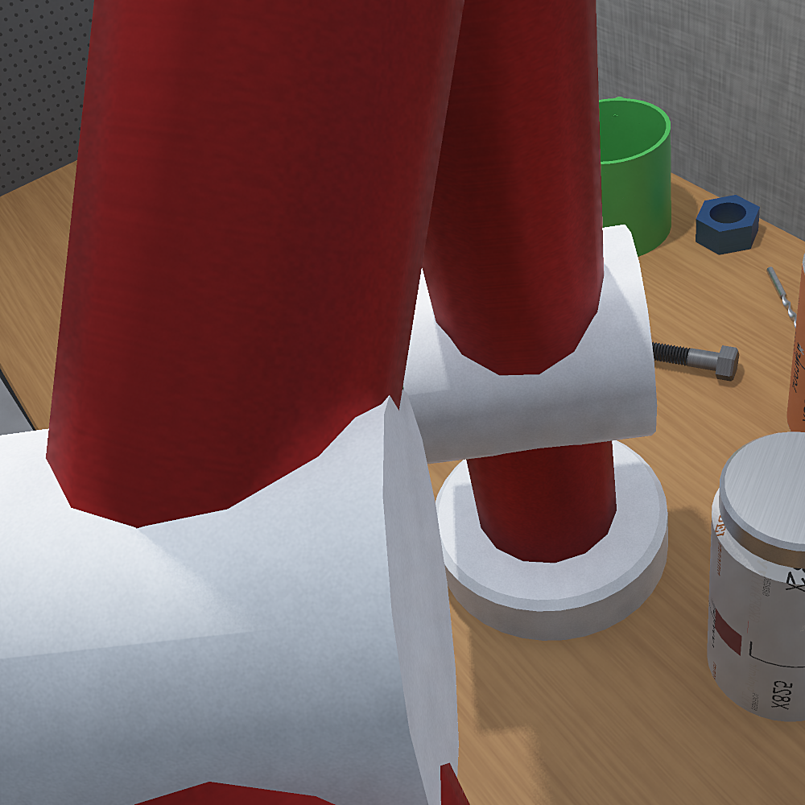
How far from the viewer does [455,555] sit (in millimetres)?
546

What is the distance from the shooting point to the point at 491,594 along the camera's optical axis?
1.730 feet

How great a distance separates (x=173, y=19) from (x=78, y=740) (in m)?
0.13

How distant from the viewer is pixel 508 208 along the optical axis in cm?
34.7

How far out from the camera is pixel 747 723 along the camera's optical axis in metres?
0.49

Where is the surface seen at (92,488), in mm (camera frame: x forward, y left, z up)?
(200, 59, -16)

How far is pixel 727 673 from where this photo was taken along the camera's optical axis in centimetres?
48.1

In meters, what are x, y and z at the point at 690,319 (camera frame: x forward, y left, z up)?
(0.690, -0.191, 0.055)

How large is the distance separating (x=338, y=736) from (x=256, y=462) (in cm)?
5.2

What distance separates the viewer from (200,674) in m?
0.19

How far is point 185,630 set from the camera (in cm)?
18.7

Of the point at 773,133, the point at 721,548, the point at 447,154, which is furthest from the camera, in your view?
the point at 773,133

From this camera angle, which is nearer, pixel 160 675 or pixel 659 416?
pixel 160 675

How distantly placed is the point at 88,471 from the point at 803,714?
390 mm

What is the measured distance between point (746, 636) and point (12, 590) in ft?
1.12

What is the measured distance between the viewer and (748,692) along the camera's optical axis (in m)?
0.48
